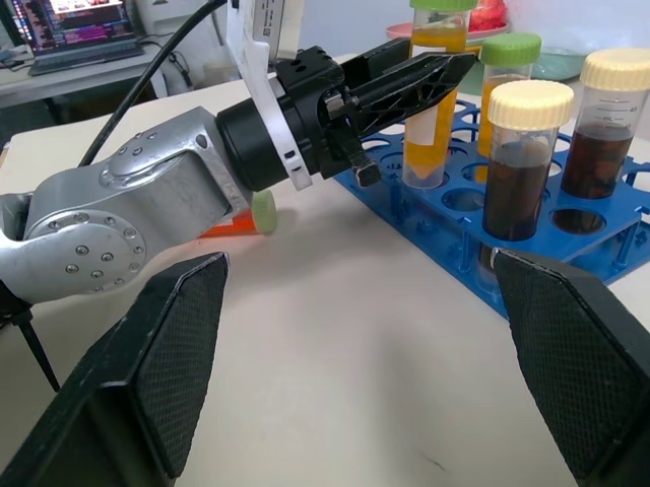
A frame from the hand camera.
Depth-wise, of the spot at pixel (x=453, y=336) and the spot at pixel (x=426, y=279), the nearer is the spot at pixel (x=453, y=336).
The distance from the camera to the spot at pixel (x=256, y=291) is 259mm.
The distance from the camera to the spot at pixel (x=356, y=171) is 192mm.
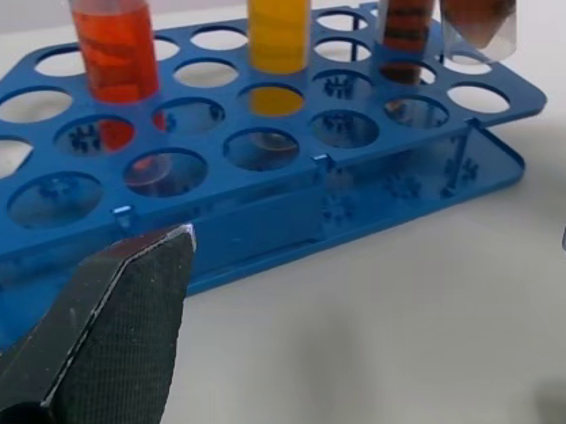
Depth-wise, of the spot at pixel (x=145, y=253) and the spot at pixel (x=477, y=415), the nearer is the spot at pixel (x=145, y=253).
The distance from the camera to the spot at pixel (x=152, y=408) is 82mm.
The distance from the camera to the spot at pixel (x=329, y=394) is 170mm.
